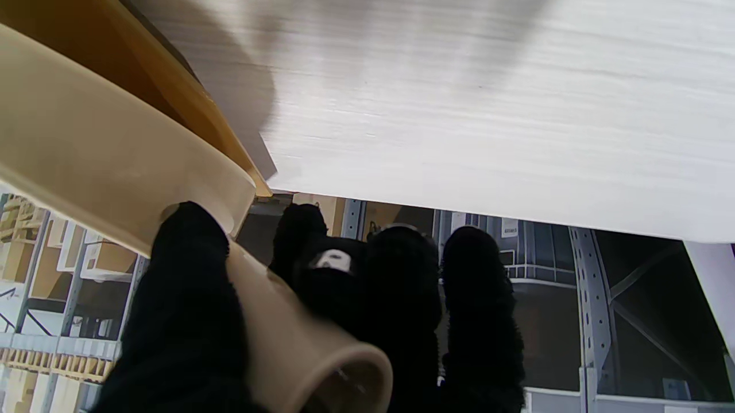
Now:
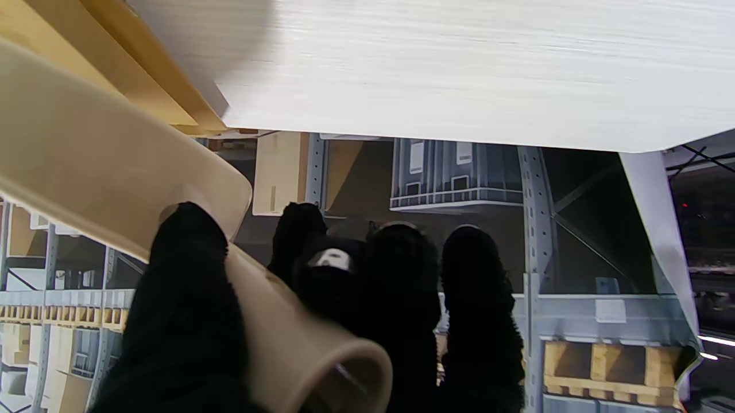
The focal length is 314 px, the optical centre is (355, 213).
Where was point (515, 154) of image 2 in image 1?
[565, 229]
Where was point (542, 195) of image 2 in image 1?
[597, 277]
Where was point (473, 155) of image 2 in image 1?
[519, 229]
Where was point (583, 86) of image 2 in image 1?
[669, 182]
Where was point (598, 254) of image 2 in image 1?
[662, 351]
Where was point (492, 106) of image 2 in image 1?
[559, 192]
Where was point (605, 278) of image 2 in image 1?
[673, 380]
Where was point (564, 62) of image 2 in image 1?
[656, 160]
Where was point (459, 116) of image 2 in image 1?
[518, 197]
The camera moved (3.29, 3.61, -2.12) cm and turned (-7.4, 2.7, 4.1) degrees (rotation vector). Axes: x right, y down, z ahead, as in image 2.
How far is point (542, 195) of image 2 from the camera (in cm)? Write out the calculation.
Same point in image 1: (597, 277)
Lens distortion: small
Corrected for the turn = (597, 277) rotated by (7.4, -2.7, -4.1) degrees = (573, 218)
Parallax in x = 573 − 542 = 31 px
Pixels from centre = 573 − 355 = 218 px
Depth = (focal length × move right − pixels from centre × move ahead) ÷ parallax = (314 × 3.29 − 218 × (-2.12)) ÷ 31 = (1033.06 − (-462.16)) ÷ 31 = 1495.22 ÷ 31 = 48.2 cm
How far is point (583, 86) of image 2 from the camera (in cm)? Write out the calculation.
Same point in image 1: (669, 182)
Lens distortion: small
Corrected for the turn = (669, 182) rotated by (7.4, -2.7, -4.1) degrees = (644, 121)
Parallax in x = 644 − 583 = 61 px
Pixels from centre = 644 − 355 = 289 px
Depth = (focal length × move right − pixels from centre × move ahead) ÷ parallax = (314 × 3.29 − 289 × (-2.12)) ÷ 61 = (1033.06 − (-612.68)) ÷ 61 = 1645.74 ÷ 61 = 27.0 cm
